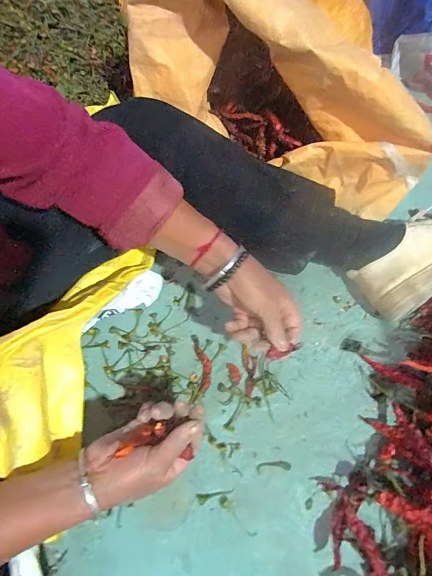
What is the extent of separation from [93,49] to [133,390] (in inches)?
23.20

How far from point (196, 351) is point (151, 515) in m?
0.188

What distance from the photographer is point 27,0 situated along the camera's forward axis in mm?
590

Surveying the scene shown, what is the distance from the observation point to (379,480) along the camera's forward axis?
1.410ft

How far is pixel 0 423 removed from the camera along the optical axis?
1.090 feet

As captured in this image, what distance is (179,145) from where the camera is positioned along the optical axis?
500 millimetres

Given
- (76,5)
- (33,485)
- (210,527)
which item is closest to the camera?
(33,485)

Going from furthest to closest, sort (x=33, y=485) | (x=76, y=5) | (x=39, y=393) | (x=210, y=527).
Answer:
(x=76, y=5), (x=210, y=527), (x=39, y=393), (x=33, y=485)

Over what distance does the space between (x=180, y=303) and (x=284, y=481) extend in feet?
0.833

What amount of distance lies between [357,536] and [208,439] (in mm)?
179

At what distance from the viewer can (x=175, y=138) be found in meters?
0.494

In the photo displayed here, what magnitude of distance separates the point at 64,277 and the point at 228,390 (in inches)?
9.93

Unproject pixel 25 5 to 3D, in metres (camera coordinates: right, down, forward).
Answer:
(-0.342, -0.507, 0.595)

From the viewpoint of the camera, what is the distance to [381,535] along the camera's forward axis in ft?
1.372

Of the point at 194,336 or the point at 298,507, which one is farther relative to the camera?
the point at 194,336

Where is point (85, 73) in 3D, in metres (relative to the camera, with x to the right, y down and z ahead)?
(-0.239, -0.393, 0.624)

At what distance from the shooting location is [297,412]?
471 millimetres

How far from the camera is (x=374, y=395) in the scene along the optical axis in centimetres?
45.8

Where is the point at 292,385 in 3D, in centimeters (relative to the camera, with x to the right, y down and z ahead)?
(9.6, 12.2, 47.9)

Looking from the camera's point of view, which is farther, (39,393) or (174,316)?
(174,316)

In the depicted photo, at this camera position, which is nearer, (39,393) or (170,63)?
(39,393)

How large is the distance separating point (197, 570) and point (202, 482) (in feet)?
0.256

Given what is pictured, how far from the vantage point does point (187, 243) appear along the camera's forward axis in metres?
0.383
